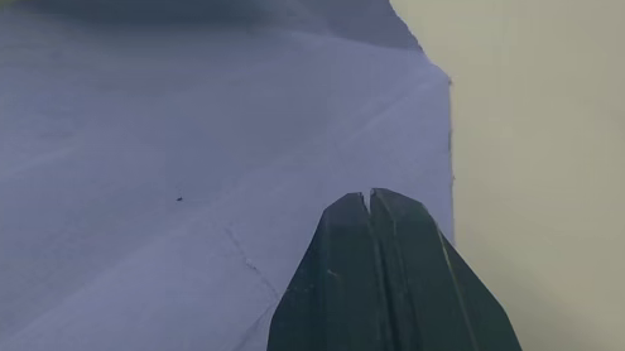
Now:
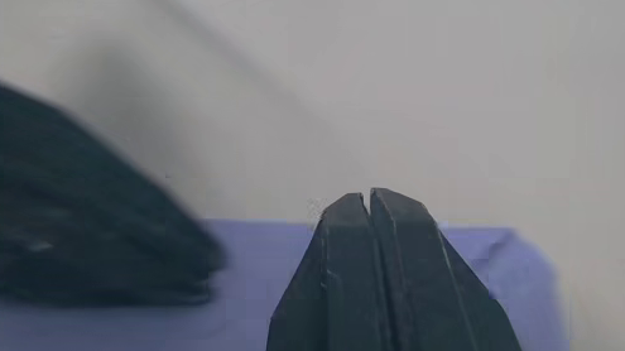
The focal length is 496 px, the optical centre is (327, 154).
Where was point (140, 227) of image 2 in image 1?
moved
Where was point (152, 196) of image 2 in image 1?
moved
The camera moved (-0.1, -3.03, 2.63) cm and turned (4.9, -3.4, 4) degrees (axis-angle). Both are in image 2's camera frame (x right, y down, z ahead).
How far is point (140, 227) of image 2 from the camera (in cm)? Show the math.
In image 1: it moved, so can't triangulate
Estimated depth ≈ 8.3 cm
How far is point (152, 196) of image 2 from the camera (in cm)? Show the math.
In image 1: it moved, so can't triangulate
Estimated depth ≈ 8.8 cm
